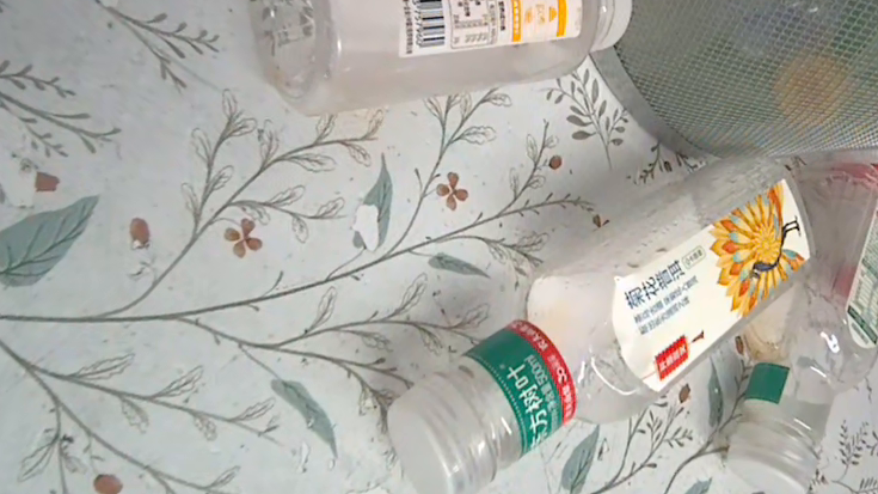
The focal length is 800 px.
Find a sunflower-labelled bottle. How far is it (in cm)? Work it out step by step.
Pixel: (648, 296)
Endpoints: (553, 267), (657, 398)
Size in pixels = √((657 − 553)² + (398 − 267)²) = 167 px
Physical size ≈ 6.1 cm
Distance = focal length × physical size ÷ size in pixels = 800 × 6.1 ÷ 167 = 29.2 cm
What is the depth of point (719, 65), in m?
0.352
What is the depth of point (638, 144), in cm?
40.6
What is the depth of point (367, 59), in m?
0.258
